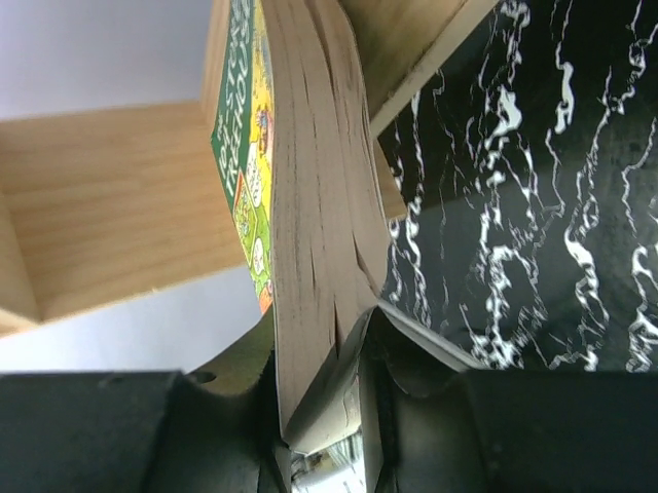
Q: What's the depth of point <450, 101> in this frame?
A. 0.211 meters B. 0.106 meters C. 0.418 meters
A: C.
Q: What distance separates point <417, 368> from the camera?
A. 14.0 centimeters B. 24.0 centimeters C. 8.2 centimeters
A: C.
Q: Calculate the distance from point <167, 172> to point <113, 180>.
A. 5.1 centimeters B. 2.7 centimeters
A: A.
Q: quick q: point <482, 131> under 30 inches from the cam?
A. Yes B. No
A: A.
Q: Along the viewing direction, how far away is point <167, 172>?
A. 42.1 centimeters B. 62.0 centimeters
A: A.
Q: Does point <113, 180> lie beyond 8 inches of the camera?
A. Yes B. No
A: A.
